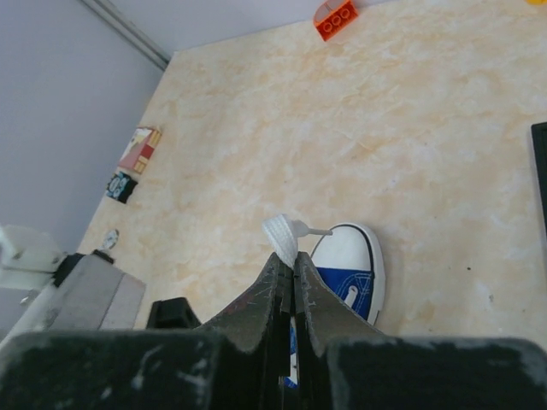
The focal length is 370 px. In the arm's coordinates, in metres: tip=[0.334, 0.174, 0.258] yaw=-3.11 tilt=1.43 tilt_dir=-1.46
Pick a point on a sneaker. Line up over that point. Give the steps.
Sneaker: at (345, 254)
Going straight down, the gripper lands at: (292, 258)
Offset right in the picture ≈ -0.059 m, ignoring height (the point only appears right of the landing spot because of the viewpoint)
Offset up in the picture ≈ 0.090 m
Picture right, in the arm's axes = (cos(yaw), sin(yaw)) = (cos(-3.11), sin(-3.11)) = (-1.000, -0.032)
Picture up, in the arm's axes = (-sin(yaw), cos(yaw)) = (0.032, -1.000)
Move = offset right × picture right + offset up × picture up = -0.059 × (-1.000, -0.032) + 0.090 × (0.032, -1.000) = (0.062, -0.088) m
Target = tip + move = (0.334, 0.174) + (0.062, -0.088) = (0.396, 0.086) m
Distance to move = √(0.062² + (-0.088)²) = 0.108 m
Lined up already (within 0.02 m)? 0.108 ≥ 0.02, so no
